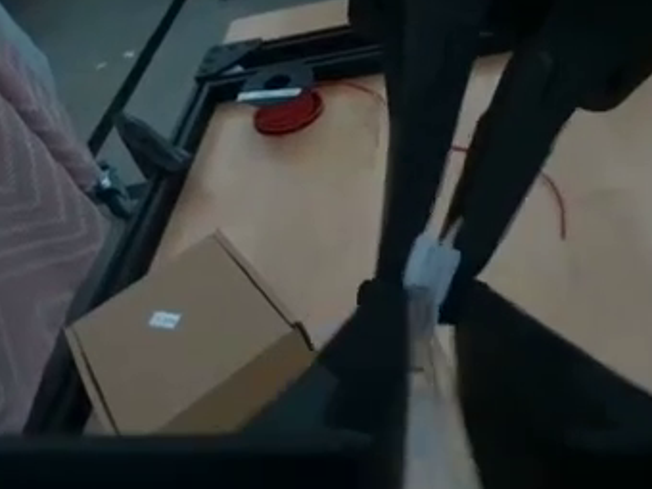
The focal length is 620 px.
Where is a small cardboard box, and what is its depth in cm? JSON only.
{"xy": [190, 349], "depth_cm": 32.1}
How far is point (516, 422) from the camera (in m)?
0.072
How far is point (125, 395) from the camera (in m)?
0.309
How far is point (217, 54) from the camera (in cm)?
63.2
